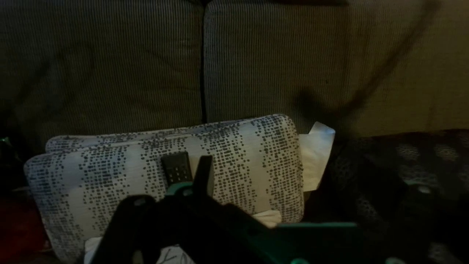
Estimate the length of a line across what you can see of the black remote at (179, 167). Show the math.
Real span ≈ 4.8 cm
Endpoints: (164, 172), (190, 165)
Span in the image = √((190 - 164)² + (172 - 165)²) = 27 px
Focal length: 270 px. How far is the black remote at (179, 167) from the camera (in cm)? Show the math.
Depth = focal length × real span / span in the image = 270 × 4.8 / 27 = 48.0 cm
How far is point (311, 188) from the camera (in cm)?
72.1
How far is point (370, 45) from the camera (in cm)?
66.4
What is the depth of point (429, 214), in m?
0.092
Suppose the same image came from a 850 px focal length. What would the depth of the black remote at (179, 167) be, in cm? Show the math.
Depth = focal length × real span / span in the image = 850 × 4.8 / 27 = 151.1 cm
